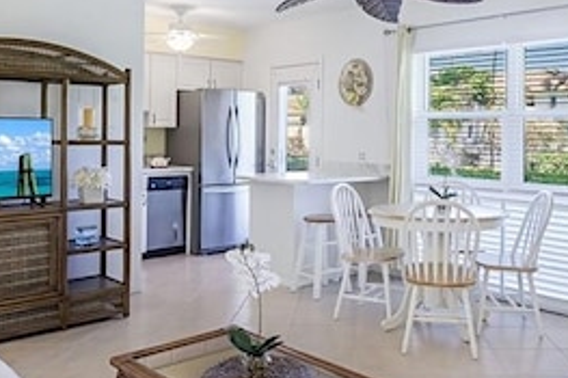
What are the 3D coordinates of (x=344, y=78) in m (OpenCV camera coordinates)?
(0.60, -1.06, 5.66)

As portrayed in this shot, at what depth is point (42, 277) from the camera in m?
4.14

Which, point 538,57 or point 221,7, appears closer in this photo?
point 538,57

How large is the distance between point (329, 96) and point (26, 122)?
2749 mm

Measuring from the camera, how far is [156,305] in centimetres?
468

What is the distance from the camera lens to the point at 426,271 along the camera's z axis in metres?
3.68

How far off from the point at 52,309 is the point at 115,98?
1613mm

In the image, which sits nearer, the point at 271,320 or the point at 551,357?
the point at 551,357

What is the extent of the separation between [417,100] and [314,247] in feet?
5.02

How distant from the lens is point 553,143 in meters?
4.26

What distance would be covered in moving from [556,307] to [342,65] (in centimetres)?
284

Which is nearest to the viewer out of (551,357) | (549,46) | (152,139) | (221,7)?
(551,357)

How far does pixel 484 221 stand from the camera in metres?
3.58

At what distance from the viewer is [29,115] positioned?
14.7 feet

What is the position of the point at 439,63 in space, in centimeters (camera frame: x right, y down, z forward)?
(134, -108, 499)

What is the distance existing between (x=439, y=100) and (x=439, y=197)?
131 centimetres

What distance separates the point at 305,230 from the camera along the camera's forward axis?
505cm

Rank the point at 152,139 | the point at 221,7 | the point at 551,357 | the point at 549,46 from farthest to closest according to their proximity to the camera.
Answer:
the point at 152,139, the point at 221,7, the point at 549,46, the point at 551,357

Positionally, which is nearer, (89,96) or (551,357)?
(551,357)

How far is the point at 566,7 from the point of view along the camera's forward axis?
398 cm

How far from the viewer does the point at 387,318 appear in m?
4.10

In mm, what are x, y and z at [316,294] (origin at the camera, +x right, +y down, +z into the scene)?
(282, 802, 4806)

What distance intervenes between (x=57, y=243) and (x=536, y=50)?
3.61 meters
